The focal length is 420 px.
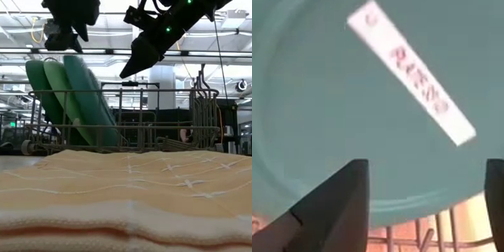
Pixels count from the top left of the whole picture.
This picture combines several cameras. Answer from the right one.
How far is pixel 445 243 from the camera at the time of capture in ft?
1.057

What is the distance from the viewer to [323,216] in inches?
2.88

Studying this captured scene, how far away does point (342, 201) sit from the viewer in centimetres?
8.0

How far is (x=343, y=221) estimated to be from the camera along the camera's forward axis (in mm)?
74

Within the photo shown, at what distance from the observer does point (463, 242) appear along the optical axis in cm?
33.6

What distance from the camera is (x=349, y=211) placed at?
0.256 ft

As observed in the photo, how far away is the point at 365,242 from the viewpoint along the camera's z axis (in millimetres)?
98

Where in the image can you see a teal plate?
[361, 38]
